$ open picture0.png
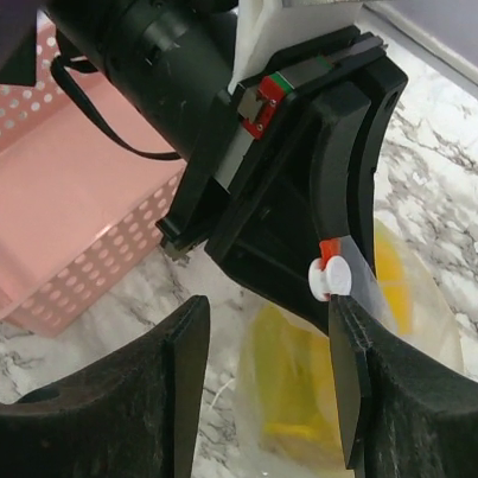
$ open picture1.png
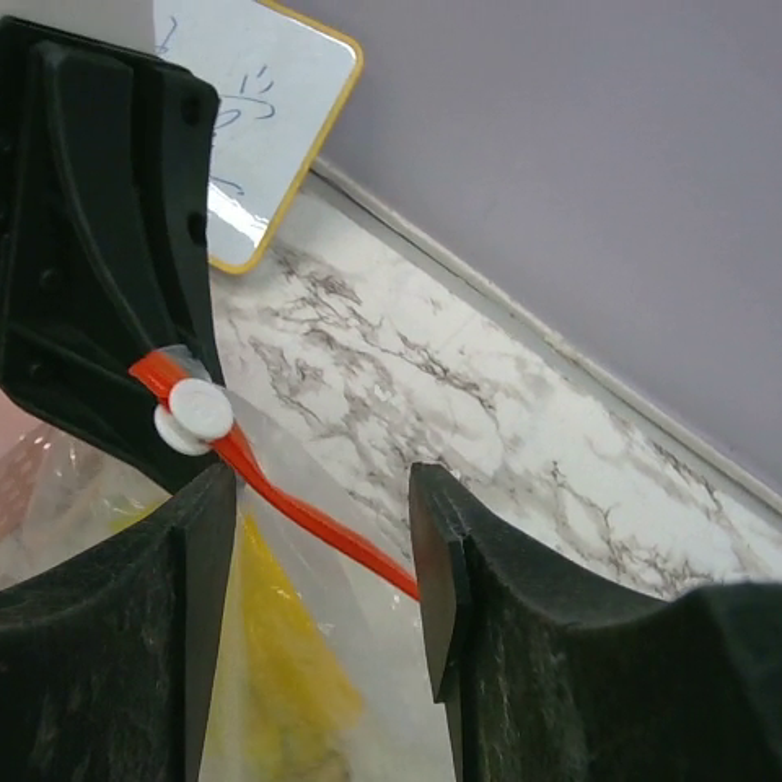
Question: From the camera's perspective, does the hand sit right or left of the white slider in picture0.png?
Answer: left

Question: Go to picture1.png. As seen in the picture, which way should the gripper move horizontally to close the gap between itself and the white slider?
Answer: left

